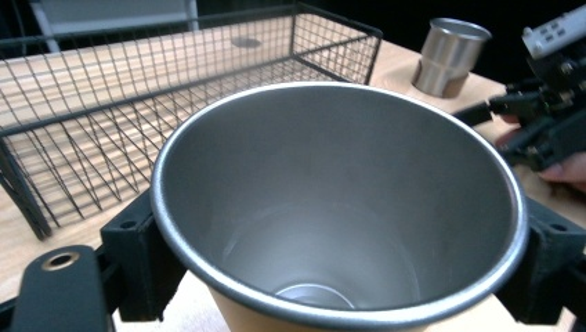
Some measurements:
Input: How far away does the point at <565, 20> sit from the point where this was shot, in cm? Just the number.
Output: 23.5
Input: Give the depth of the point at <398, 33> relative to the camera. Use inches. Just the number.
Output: 48.9
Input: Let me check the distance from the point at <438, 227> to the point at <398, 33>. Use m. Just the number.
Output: 1.350
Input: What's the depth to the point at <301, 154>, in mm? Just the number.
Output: 104
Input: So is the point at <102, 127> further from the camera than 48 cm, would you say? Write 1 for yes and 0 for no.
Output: 0
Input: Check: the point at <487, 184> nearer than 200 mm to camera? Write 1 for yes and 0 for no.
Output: 1
